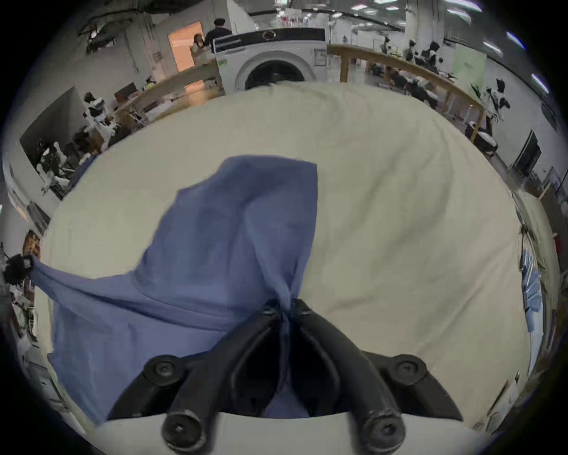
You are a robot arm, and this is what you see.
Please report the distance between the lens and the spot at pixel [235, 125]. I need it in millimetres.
269 millimetres
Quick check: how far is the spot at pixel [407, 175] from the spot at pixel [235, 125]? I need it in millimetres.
295 millimetres
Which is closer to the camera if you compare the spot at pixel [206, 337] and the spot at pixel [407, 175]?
The spot at pixel [206, 337]
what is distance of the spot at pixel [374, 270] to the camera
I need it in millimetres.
122 millimetres
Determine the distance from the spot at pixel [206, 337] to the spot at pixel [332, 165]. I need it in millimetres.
240 millimetres
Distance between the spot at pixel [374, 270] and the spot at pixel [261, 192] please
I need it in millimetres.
163 millimetres
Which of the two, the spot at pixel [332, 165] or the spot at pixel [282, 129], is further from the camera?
The spot at pixel [282, 129]
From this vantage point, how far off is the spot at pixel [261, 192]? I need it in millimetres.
218 millimetres
